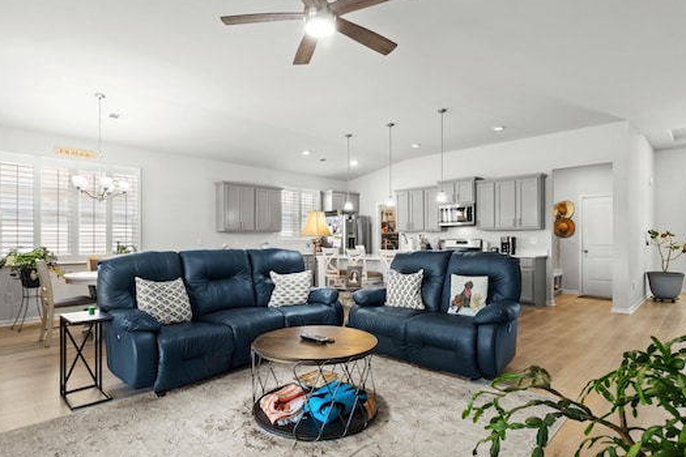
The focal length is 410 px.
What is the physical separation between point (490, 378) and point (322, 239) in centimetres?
623

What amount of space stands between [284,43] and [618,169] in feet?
17.4

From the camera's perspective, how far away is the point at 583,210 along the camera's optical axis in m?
8.44

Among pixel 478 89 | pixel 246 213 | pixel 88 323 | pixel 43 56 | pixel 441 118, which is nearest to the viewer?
pixel 88 323

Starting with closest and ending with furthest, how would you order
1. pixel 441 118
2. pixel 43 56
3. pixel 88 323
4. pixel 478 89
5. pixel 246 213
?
pixel 88 323
pixel 43 56
pixel 478 89
pixel 441 118
pixel 246 213

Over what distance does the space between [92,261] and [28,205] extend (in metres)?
1.44

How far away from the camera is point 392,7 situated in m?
3.32

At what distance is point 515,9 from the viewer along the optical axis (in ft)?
11.0

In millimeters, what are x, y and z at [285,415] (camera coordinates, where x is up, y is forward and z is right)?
(-1157, 2471, -355)

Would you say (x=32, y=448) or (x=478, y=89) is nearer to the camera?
(x=32, y=448)

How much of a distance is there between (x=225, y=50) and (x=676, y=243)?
898 centimetres

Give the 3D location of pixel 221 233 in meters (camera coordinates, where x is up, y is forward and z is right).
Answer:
(-0.09, 7.82, -2.35)

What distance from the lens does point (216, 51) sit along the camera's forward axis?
396cm

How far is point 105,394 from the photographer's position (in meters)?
3.03

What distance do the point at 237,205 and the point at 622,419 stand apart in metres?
7.62

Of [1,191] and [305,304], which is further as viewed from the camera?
[1,191]

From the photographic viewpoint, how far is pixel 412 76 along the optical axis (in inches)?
183

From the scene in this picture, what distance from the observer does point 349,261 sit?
7.19m

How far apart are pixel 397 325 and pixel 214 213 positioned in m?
5.13

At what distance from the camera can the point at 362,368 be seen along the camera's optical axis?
11.8 ft

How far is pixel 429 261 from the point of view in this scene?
168 inches

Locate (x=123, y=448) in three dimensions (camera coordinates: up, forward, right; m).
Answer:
(-1.26, 2.28, -1.26)

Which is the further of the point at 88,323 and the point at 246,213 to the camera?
the point at 246,213
